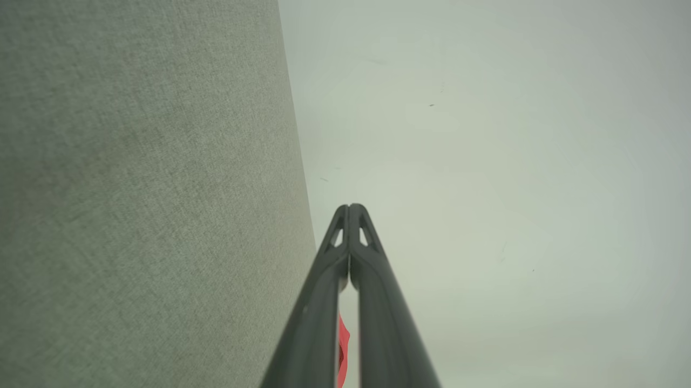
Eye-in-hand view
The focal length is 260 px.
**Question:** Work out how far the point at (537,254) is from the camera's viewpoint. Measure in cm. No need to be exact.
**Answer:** 54 cm

